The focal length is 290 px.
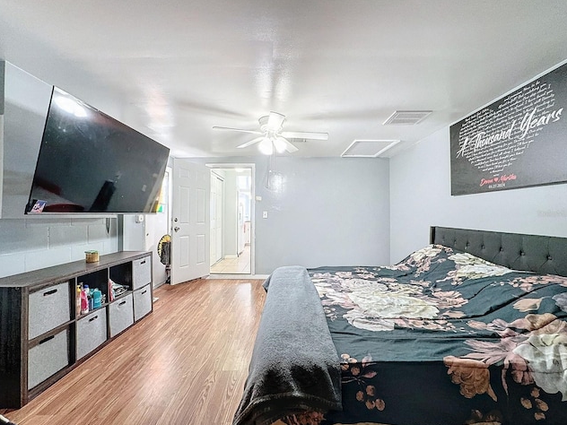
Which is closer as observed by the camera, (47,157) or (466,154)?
(47,157)

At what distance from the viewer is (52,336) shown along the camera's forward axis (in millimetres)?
2035

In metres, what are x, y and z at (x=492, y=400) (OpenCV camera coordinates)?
(0.84, 0.75, 1.16)

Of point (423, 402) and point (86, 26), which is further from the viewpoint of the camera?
point (86, 26)

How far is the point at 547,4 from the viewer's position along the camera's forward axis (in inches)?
55.3

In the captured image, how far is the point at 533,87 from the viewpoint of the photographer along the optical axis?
84.8 inches

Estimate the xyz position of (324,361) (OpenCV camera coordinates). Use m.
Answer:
(0.17, 0.61, 1.18)

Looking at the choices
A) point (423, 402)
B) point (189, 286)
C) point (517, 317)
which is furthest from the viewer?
point (189, 286)

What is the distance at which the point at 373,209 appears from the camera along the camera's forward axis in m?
5.14

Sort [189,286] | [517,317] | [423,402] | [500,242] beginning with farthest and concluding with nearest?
1. [189,286]
2. [500,242]
3. [517,317]
4. [423,402]

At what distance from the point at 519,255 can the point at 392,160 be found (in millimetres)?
3115

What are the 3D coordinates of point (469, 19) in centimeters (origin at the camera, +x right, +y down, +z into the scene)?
(97, -101, 152)

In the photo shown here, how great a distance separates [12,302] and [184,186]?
9.97 feet

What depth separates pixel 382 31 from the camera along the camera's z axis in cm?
163

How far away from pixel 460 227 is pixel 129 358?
3375 millimetres

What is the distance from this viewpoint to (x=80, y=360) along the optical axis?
226 centimetres

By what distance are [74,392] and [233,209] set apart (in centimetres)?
594

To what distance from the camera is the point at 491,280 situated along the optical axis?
75.8 inches

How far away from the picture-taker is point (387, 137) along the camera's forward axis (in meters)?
3.83

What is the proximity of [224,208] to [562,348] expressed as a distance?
6.96m

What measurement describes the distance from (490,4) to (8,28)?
2.55 meters

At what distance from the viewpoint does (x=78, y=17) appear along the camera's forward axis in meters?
1.54

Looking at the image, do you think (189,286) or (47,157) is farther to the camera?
(189,286)
